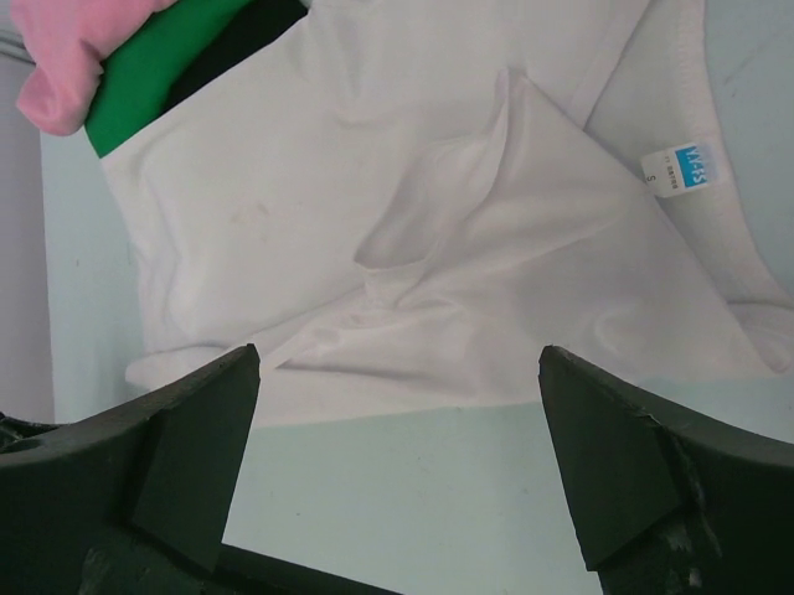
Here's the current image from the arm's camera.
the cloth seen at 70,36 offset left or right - left 249 mm
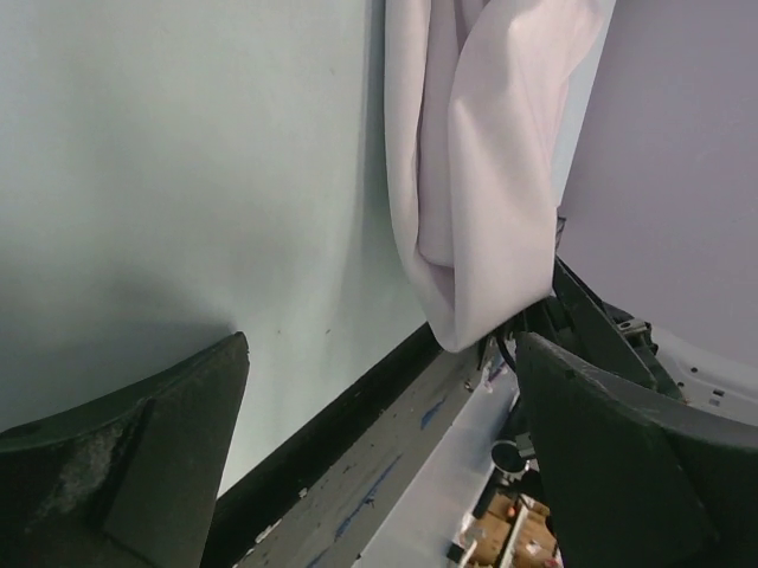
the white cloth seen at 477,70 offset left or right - right 37 mm
